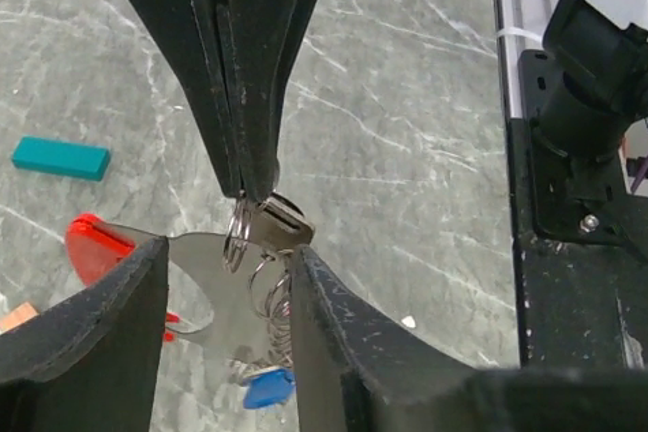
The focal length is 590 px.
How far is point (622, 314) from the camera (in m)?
0.396
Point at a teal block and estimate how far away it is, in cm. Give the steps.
Position in the image: (42, 154)
Endpoints: (15, 151), (107, 165)
Size in pixels = √((107 − 15)² + (165 − 151)²) = 93 px
Actual size ≈ 7.9 cm
Depth = focal length × actual size ÷ size in pixels = 590 × 7.9 ÷ 93 = 50.1 cm
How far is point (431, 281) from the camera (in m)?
0.419
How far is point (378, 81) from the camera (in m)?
0.535
